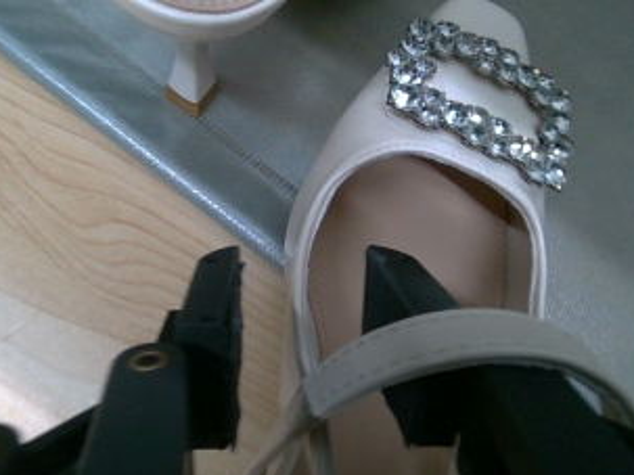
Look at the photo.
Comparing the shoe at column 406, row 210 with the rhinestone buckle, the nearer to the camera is the rhinestone buckle.
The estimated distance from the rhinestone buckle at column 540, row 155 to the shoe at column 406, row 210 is 4.8 cm.
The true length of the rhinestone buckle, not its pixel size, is 5.7 cm.
